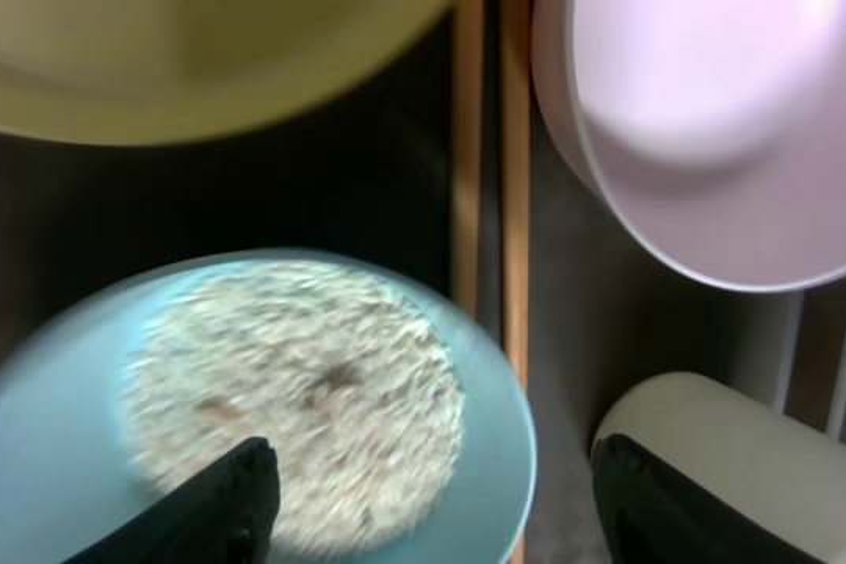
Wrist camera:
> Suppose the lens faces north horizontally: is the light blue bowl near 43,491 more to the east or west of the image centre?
West
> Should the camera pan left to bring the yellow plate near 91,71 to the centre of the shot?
Yes
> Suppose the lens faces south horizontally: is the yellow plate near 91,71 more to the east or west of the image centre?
East
